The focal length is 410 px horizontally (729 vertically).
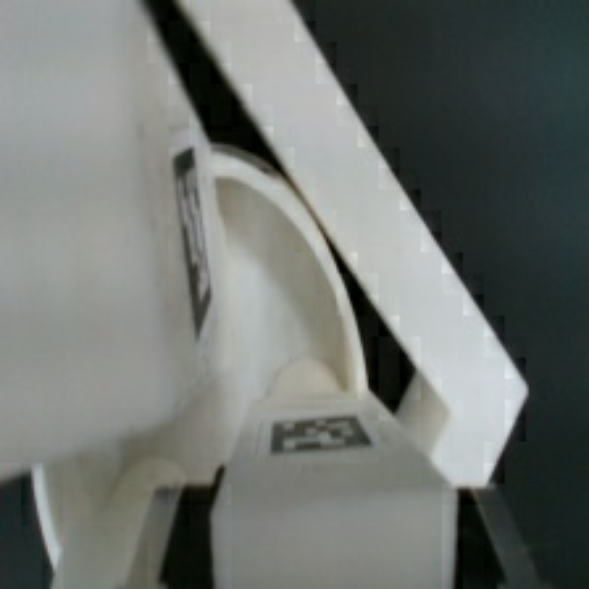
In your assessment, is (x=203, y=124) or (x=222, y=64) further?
(x=203, y=124)

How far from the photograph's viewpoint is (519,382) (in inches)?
5.49

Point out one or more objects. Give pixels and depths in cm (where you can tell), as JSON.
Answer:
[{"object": "tagged white leg", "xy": [329, 487]}, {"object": "round seat", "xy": [264, 290], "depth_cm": 14.6}]

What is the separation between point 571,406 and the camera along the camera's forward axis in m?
0.175

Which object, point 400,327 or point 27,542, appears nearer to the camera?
point 400,327

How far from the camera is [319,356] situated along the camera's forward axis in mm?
147

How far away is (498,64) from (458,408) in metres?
0.076

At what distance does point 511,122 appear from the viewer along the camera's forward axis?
0.160 metres

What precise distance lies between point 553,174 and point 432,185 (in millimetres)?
49

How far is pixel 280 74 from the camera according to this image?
120 millimetres

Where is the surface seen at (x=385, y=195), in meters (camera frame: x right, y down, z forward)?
(0.027, -0.016, 0.127)

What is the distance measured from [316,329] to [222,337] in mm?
33

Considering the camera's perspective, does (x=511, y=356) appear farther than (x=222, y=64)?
Yes

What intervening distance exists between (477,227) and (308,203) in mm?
76

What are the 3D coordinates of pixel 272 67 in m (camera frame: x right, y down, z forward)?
(-0.008, -0.036, 0.120)

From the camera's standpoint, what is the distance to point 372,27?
0.152 metres

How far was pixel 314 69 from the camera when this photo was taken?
121mm

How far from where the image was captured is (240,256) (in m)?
0.144
